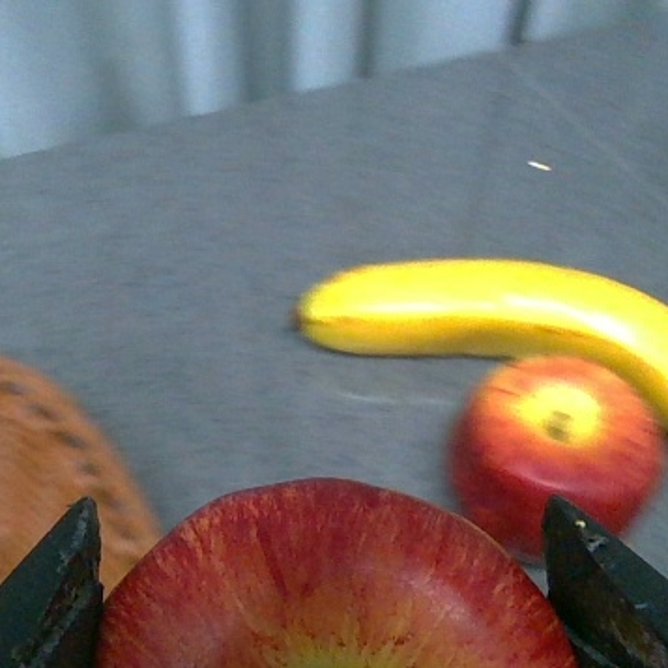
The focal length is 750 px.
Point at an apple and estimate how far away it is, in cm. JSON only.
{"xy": [324, 633], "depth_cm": 8.0}
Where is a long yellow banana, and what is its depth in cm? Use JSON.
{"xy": [416, 307], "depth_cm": 31.7}
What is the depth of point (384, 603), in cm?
8.0
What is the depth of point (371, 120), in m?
0.463
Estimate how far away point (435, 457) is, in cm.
30.6
